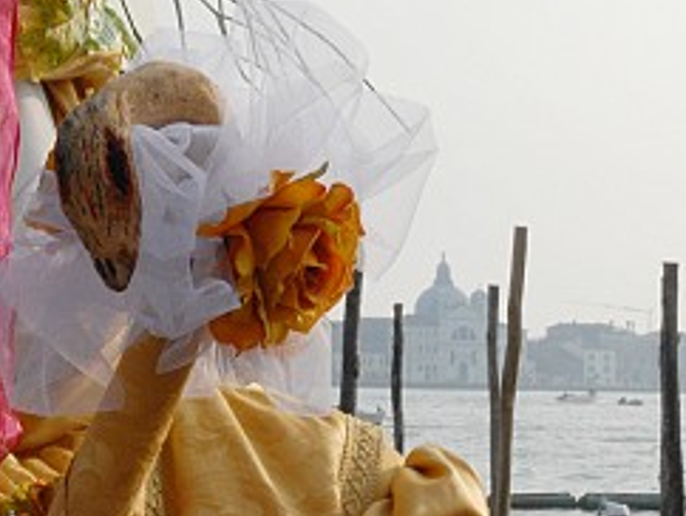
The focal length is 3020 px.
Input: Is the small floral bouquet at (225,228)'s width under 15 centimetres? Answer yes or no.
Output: no
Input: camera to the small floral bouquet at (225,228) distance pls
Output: About 188.7 centimetres.
